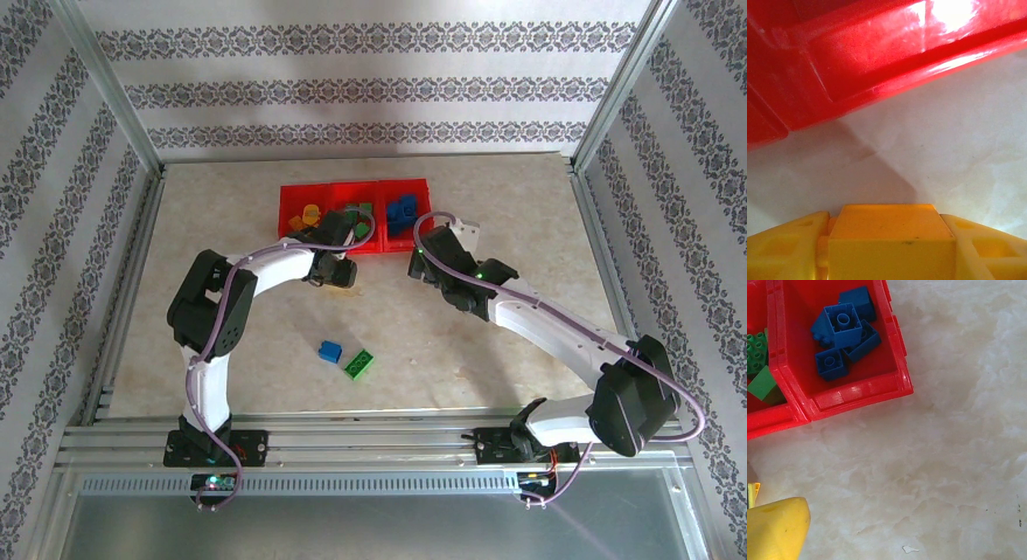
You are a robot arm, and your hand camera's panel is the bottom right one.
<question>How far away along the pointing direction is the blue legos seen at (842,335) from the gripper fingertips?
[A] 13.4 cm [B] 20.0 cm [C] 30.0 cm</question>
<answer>[B] 20.0 cm</answer>
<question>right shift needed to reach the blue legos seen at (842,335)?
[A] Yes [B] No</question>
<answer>[B] No</answer>
